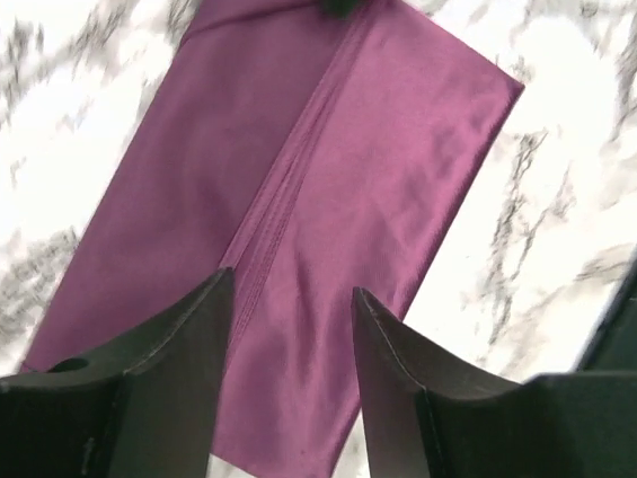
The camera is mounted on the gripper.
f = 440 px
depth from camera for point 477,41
24.7 centimeters.
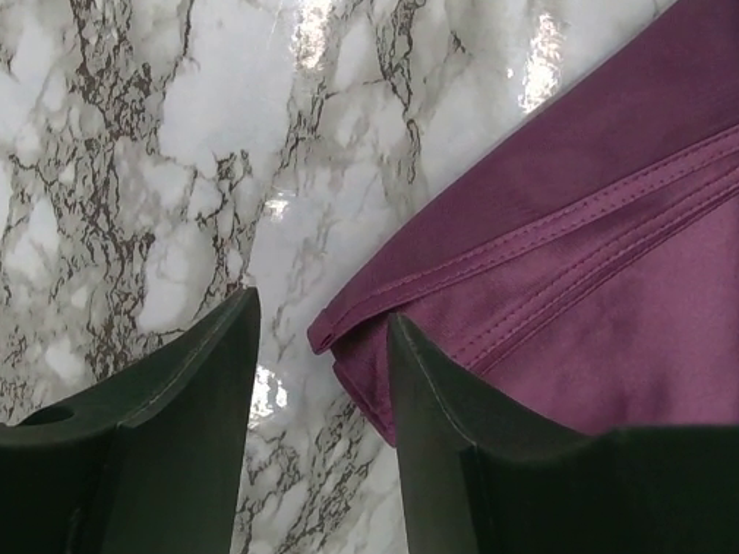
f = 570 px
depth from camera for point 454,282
17.3 centimeters.
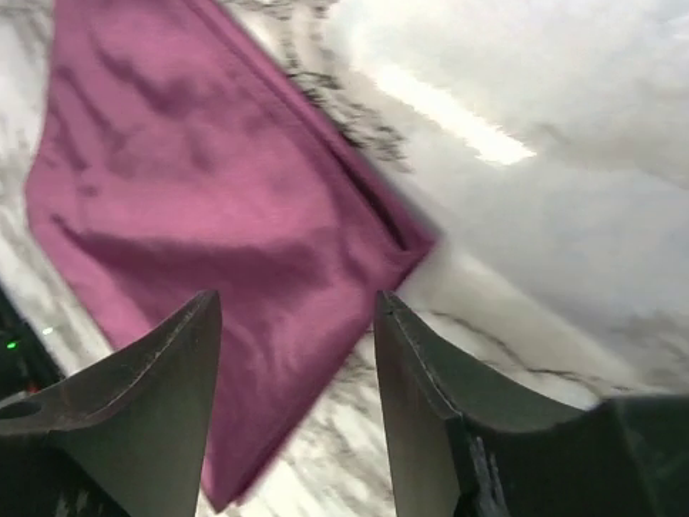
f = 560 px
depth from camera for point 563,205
14.3 centimeters.
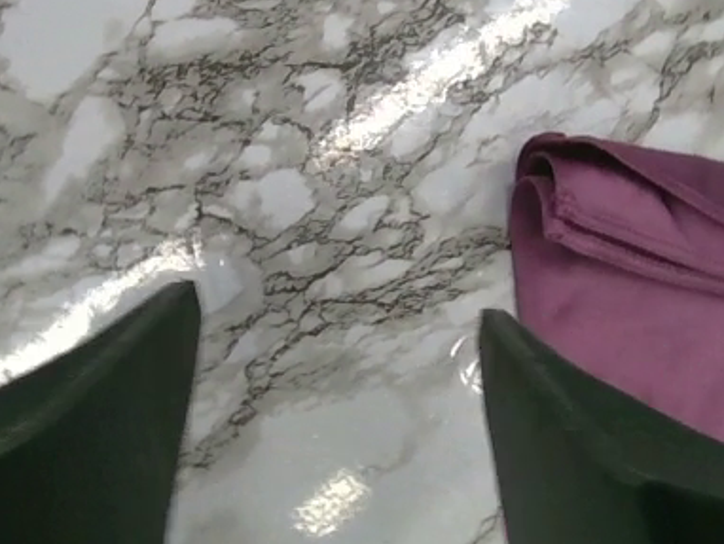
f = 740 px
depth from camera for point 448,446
28.9 centimeters.
